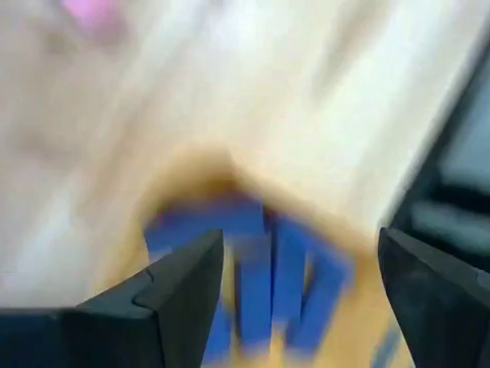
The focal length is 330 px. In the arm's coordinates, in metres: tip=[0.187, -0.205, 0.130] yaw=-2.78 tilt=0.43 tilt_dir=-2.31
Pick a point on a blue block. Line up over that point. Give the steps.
Blue block: at (288, 246)
Going straight down, the gripper lands at: (213, 185)
Error right in the picture ≈ 0.051 m
Error up in the picture ≈ -0.047 m
Picture right, in the arm's axes = (cos(yaw), sin(yaw)) = (cos(-2.78), sin(-2.78)) = (-0.935, -0.354)
Picture up, in the arm's axes = (-sin(yaw), cos(yaw)) = (0.354, -0.935)
Move = error right · picture right + error up · picture up = 0.051 · (-0.935, -0.354) + (-0.047) · (0.354, -0.935) = (-0.064, 0.026) m
Goal = tip + move = (0.187, -0.205) + (-0.064, 0.026) = (0.123, -0.179) m
Distance to move = √((-0.064)² + 0.026²) = 0.069 m
Lined up before moving (within 0.02 m)? 0.069 ≥ 0.02, so no
